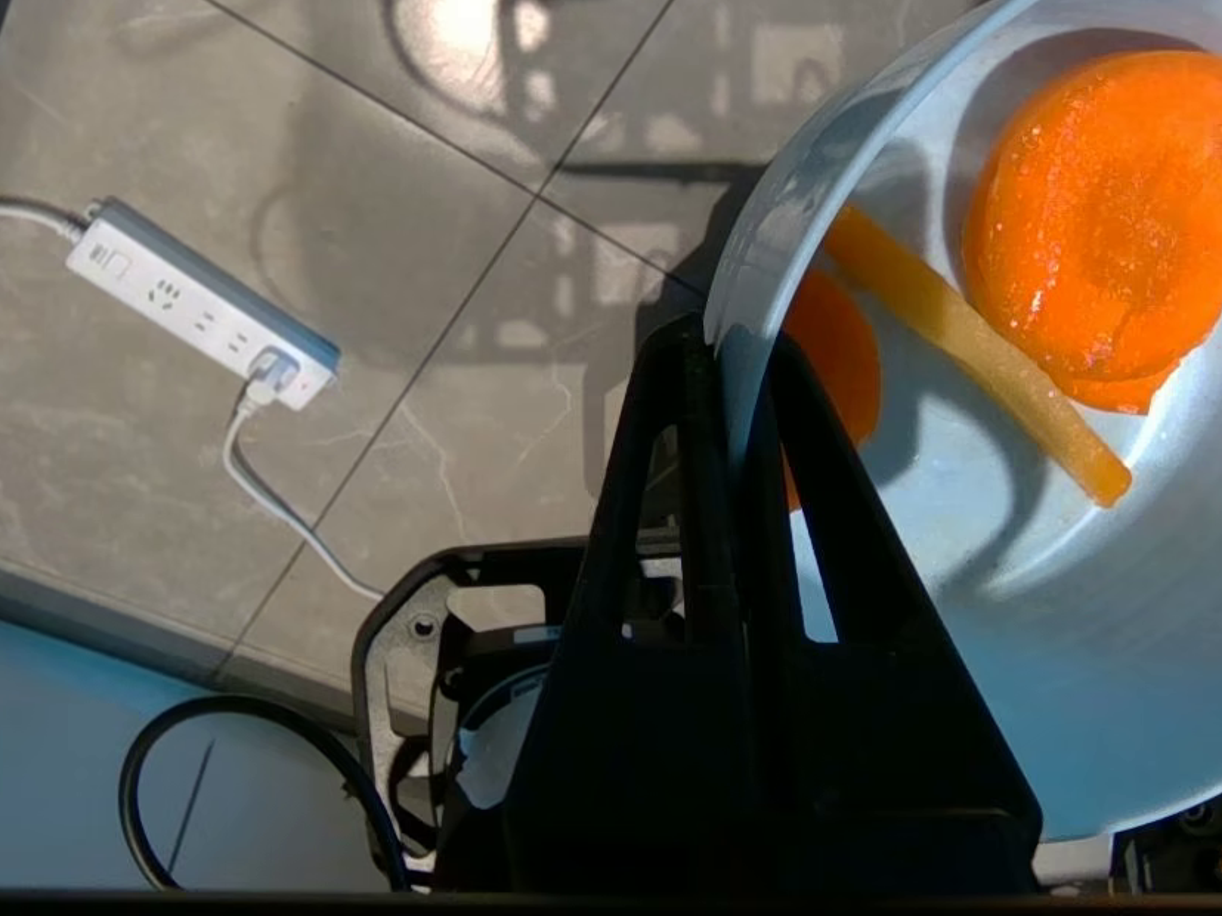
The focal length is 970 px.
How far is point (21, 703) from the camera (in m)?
0.882
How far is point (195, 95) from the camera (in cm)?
69.5
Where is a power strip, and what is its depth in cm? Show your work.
Location: (133, 260)
Opposite edges: (182, 339), (224, 272)
Size in pixels = sqrt((224 - 182)^2 + (339 - 272)^2) = 79 px
Real size: about 6.3 cm
Distance = focal length * real size / size in pixels = 970 * 6.3 / 79 = 77.4 cm
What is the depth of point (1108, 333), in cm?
13.5
